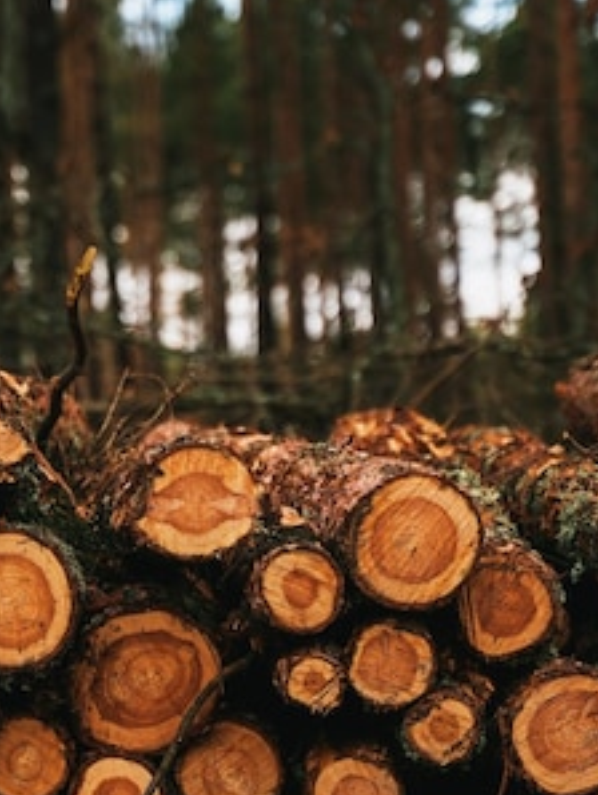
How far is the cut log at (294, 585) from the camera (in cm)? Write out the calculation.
Opposite edges: (294, 532), (294, 637)
True size ≈ 25.5 cm
Size in the image = 637 - 532 = 105 px
Focal length ≈ 1320 px
Distance = focal length × true size / size in the image = 1320 × 25.5 / 105 = 320.6 cm
